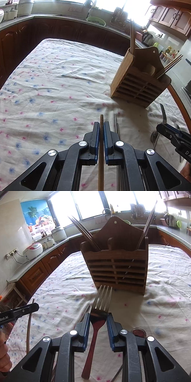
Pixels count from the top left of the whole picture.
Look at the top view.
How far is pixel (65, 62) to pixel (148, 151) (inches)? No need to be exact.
Approximately 14 inches.

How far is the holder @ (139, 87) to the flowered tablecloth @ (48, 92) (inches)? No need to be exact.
Approximately 10 inches.

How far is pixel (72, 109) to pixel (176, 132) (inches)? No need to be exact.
Approximately 9 inches.

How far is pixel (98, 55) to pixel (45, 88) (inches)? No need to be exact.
Approximately 13 inches.

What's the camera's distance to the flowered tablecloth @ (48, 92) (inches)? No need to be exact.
Approximately 9 inches.

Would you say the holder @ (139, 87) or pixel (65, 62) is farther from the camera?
Pixel (65, 62).

